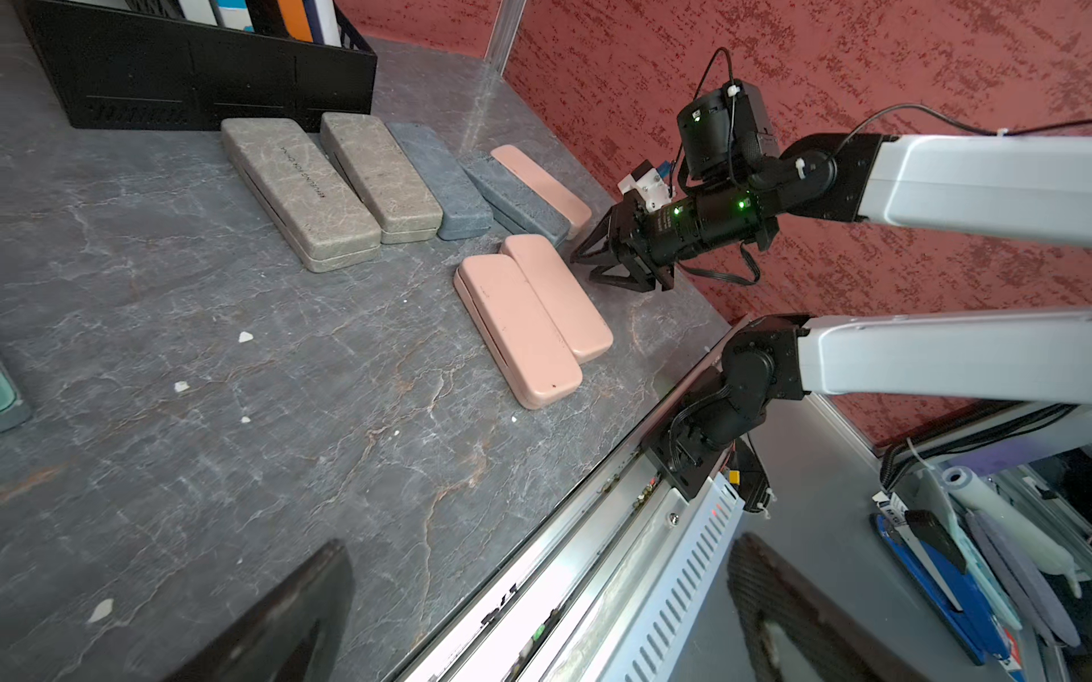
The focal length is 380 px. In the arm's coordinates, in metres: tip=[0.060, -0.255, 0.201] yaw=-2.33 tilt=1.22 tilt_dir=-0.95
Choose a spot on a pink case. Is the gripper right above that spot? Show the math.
Pink case: at (529, 349)
Spot straight below the gripper: (393, 633)
Error right in the image: about 0.070 m
Error up in the image: about 0.205 m
Image right, in the arm's axes = (cos(yaw), sin(yaw)) = (cos(-2.33), sin(-2.33)) = (-0.688, -0.725)
Image up, in the arm's axes = (-sin(yaw), cos(yaw)) = (0.725, -0.688)
Move = error right * image right + error up * image up = 0.070 * (-0.688, -0.725) + 0.205 * (0.725, -0.688) = (0.100, -0.192) m
New position = tip + move = (0.060, -0.255) + (0.100, -0.192) = (0.160, -0.447) m
Distance to move = sqrt(0.100^2 + (-0.192)^2) = 0.216 m
Lined up (within 0.02 m)? 0.216 >= 0.02, so no
